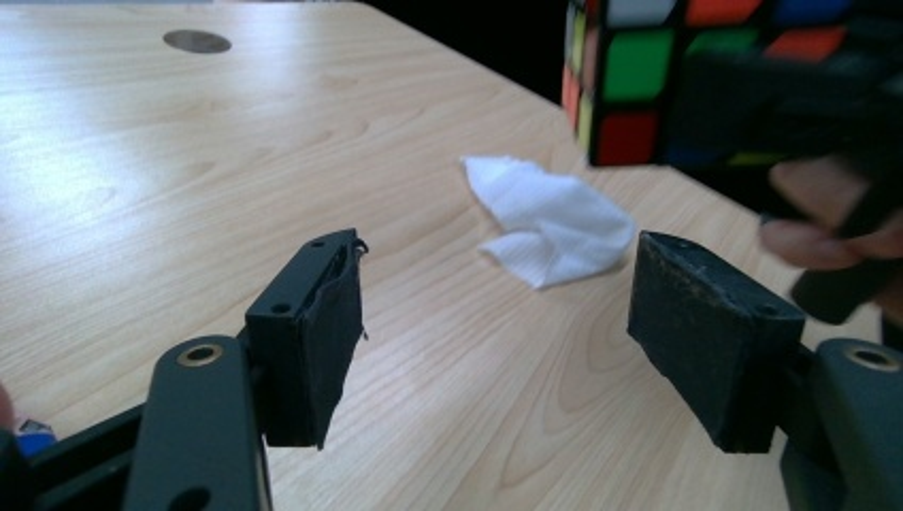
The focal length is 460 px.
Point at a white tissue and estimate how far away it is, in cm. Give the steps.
Pixel: (565, 239)
Edges: (468, 174), (608, 267)
Span in the image = sqrt((608 - 468)^2 + (267 - 174)^2) = 168 px
Actual span ≈ 10.8 cm
Distance = focal length * actual span / span in the image = 460 * 10.8 / 168 = 29.6 cm
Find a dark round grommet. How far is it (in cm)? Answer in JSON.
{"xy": [196, 41], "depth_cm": 37.2}
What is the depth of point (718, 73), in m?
0.113
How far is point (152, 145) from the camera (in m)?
0.258
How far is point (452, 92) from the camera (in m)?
0.422
